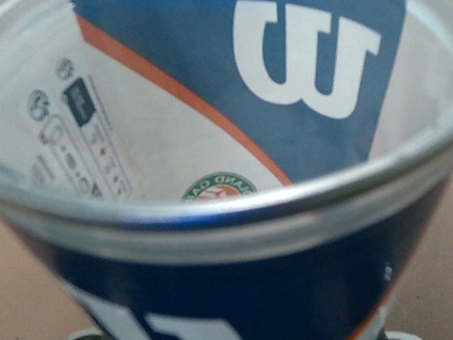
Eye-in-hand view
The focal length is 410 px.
In this camera frame, is the can above or below where the gripper is pointing, i.e. should it move up or down?
[A] up
[B] down
=> A
How far is the can from where the picture was taken?
[A] 0.168 m
[B] 0.270 m
=> A
Exercise: find the lateral displacement from the fingertips to the can. Give it in m.
=> Left 0.015 m.
